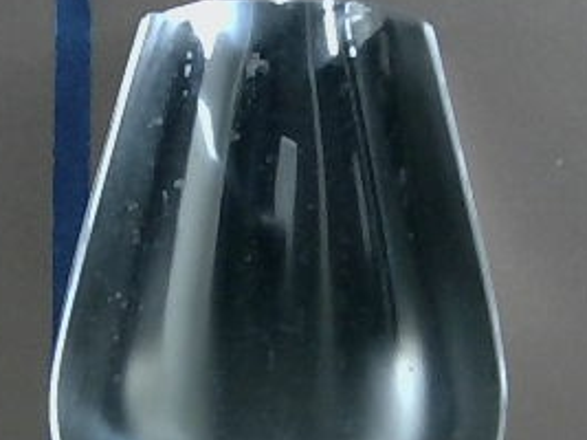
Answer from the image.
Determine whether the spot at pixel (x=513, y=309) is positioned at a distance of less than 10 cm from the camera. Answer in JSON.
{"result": false}
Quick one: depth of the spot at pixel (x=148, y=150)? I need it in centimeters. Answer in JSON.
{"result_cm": 25.8}
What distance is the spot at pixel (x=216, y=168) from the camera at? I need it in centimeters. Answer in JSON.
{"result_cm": 25.6}
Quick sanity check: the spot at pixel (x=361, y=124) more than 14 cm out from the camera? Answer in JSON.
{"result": true}
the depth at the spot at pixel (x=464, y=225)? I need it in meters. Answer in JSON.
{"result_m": 0.257}
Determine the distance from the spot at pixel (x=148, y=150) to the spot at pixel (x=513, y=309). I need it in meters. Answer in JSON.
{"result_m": 0.100}
